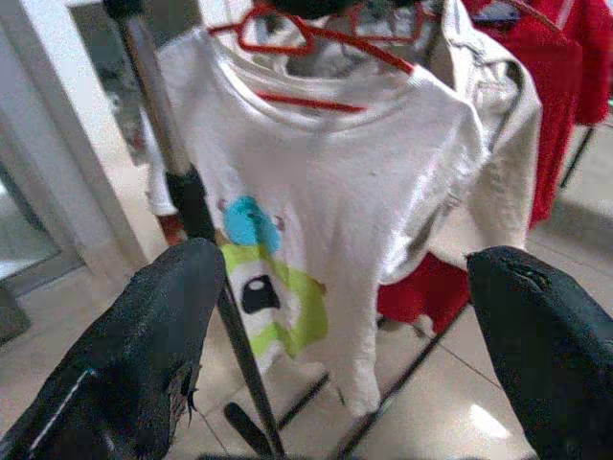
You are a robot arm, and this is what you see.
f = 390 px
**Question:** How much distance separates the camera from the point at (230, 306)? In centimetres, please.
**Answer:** about 43.8 cm

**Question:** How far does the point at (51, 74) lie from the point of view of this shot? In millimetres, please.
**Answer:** about 738 mm

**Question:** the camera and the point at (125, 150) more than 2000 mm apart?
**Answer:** no

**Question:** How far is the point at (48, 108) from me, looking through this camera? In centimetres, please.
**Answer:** about 91.2 cm

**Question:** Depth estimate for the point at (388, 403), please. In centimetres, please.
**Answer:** about 91.5 cm

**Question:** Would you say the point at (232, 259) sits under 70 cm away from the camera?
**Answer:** yes

